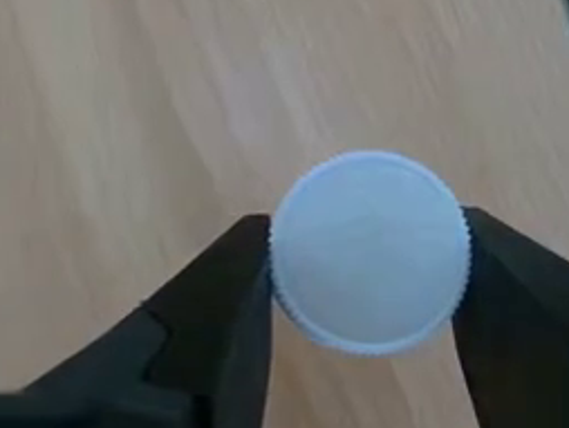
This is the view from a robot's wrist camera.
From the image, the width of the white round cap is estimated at 2.6 cm.
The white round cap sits 9.4 cm from the camera.
